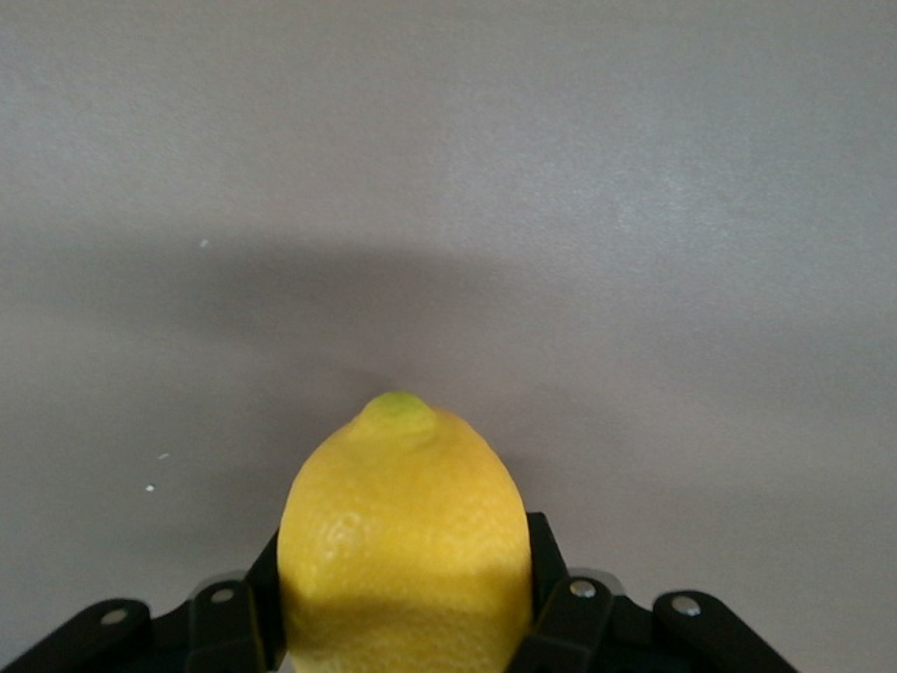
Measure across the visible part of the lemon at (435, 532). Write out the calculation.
Physical size: about 5.5 cm
Edge pixels: (279, 532), (527, 532)
Apparent size = 527 - 279 = 248 px
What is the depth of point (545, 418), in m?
0.199
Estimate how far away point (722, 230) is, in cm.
18.6
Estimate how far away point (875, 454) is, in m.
0.199
